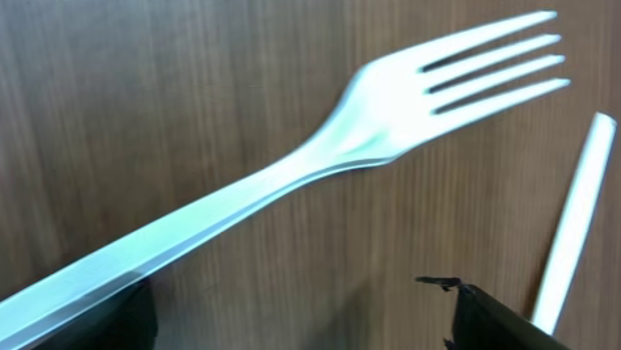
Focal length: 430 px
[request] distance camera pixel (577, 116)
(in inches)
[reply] 5.9in
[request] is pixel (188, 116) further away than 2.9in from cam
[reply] Yep
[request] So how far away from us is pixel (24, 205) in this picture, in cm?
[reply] 8.6cm
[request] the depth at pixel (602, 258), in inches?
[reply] 6.8in
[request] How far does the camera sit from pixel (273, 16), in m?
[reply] 0.099m
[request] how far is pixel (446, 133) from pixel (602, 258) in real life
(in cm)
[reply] 10.1cm
